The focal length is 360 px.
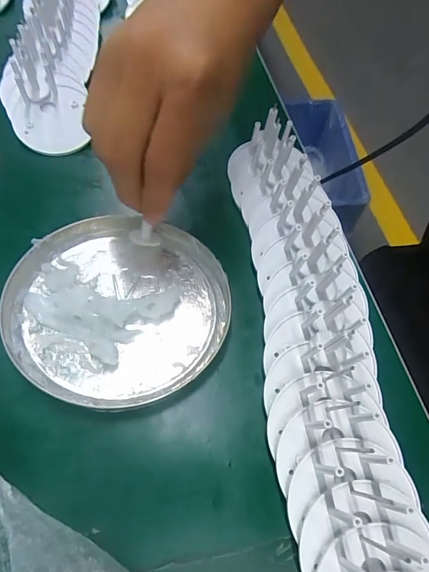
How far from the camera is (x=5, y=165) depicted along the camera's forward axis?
27.4 cm

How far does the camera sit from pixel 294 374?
0.620 feet

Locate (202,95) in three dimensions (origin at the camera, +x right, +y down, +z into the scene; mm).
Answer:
(-6, -83, 183)

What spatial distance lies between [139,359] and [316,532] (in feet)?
0.407

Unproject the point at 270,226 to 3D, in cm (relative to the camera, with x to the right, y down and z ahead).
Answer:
(3.6, -3.6, 25.3)

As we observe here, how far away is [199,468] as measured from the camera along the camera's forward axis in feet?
0.563

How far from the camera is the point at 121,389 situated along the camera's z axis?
0.603 ft

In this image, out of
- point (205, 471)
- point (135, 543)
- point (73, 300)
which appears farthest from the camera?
point (73, 300)

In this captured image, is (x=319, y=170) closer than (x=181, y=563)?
No

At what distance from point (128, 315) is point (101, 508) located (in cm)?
10.4

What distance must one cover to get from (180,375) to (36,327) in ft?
0.288

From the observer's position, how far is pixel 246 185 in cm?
27.8

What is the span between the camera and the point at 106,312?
0.206 m

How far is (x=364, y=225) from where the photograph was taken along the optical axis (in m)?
1.083

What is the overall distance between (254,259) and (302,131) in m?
1.152

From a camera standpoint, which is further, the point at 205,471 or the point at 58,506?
the point at 205,471

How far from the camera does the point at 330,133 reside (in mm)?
1264

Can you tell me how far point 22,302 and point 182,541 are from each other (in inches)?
6.26

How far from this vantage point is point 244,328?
218 mm

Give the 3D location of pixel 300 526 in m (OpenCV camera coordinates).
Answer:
(0.040, 0.110, 0.147)

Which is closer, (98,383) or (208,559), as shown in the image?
(208,559)

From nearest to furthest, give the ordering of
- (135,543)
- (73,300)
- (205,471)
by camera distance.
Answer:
(135,543)
(205,471)
(73,300)

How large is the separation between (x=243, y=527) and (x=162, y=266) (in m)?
0.159
